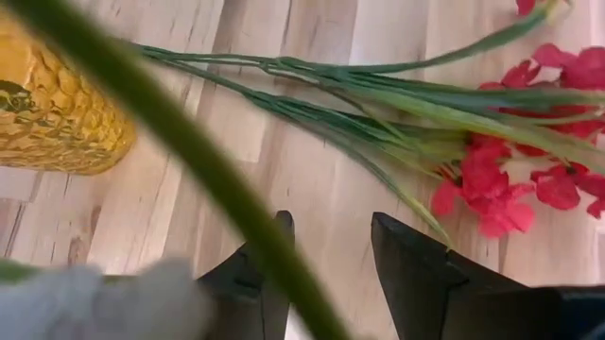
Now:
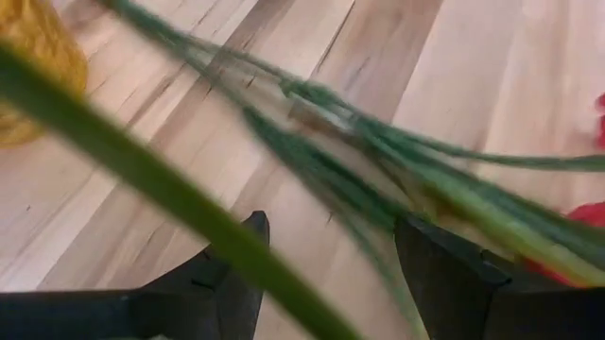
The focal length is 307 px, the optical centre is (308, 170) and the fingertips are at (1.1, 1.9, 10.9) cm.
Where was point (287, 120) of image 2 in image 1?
[274, 87]
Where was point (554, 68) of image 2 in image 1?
out of view
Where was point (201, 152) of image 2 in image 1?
[226, 130]
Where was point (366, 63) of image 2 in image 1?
[318, 21]
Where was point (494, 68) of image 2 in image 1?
out of view
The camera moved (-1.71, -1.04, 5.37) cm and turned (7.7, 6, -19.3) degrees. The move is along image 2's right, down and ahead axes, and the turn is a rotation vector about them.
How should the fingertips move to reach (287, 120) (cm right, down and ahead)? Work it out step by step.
In image 1: (274, 87)
Lens distortion: small
Without the rotation = (274, 87) rotated by (-7.7, -6, 19.3) degrees = (265, 117)
Parallax in x = 265 - 287 = -22 px
Pixels from centre = 265 - 308 = -43 px
Depth = (focal length * move right - pixels from centre * move ahead) / parallax = (307 * (-1.71) - (-43) * 5.37) / (-22) = (-524.97 - (-230.91)) / (-22) = -294.06 / (-22) = 13.4 cm
Right of the camera = (x - centre x) * depth / focal length = (287 - 308) * 13.4 / 307 = -0.9 cm
Down from the camera = (y - centre y) * depth / focal length = (120 - 170) * 13.4 / 307 = -2.2 cm
Offset = (right, down, depth) - fingertips = (-0.9, -2.2, 13.4) - (1.1, 1.9, 10.9) = (-2.0, -4.1, 2.5) cm
If I closed now, would that point be between the fingertips? no
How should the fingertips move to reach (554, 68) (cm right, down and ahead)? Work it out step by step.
In image 1: out of view, so can't triangulate
Depth ≈ 16.8 cm
Right of the camera ≈ 13.7 cm
Down from the camera ≈ -5.7 cm
Offset = (right, down, depth) - fingertips = (13.7, -5.7, 16.8) - (1.1, 1.9, 10.9) = (12.6, -7.6, 5.9) cm
If I closed now, would that point be between the fingertips? no
